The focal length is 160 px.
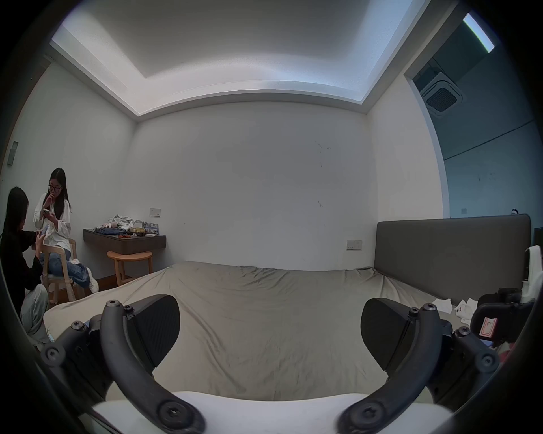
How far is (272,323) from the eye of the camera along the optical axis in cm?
61.6

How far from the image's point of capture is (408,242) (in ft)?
3.138

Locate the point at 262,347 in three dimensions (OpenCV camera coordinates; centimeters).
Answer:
(-3.5, 45.9, 44.7)

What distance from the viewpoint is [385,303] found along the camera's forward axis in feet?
0.216

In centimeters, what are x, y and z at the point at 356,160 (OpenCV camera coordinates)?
(91.9, -62.8, 153.1)

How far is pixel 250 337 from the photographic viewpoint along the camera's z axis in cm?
50.1

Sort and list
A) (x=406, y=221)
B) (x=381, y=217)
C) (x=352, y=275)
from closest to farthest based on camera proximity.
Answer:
(x=406, y=221)
(x=352, y=275)
(x=381, y=217)

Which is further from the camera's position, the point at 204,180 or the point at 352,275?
the point at 204,180

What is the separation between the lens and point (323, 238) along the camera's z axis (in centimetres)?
150.2

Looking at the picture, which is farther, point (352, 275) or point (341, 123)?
point (341, 123)

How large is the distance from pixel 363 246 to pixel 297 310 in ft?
3.693

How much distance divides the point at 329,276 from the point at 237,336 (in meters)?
1.011

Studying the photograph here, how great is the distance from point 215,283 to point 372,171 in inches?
73.65

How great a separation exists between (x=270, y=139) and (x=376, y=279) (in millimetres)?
1676

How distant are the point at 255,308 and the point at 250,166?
4.186 ft

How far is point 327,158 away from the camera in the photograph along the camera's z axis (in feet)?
5.051

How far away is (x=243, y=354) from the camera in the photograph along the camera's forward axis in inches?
15.86

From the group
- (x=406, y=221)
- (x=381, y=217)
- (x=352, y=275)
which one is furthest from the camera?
(x=381, y=217)

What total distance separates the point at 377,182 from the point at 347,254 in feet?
2.821

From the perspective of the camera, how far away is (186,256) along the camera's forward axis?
1520 millimetres

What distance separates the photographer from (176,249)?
1525mm

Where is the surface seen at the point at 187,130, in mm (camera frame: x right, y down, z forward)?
(-1022, -1057, 1586)

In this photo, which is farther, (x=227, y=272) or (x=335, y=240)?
(x=335, y=240)
